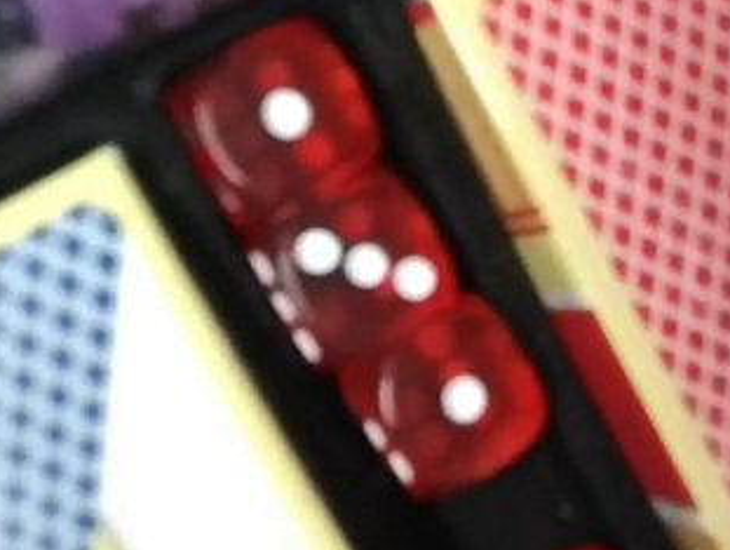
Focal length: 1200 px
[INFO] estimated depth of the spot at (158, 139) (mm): 108
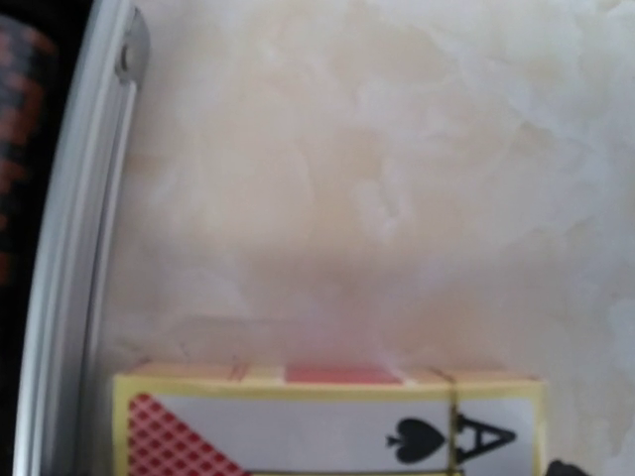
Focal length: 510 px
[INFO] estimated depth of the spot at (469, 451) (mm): 97
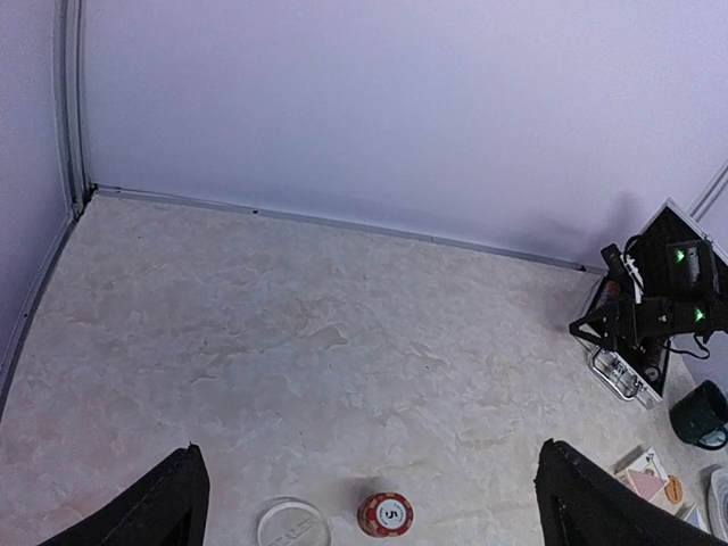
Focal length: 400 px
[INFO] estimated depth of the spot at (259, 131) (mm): 484
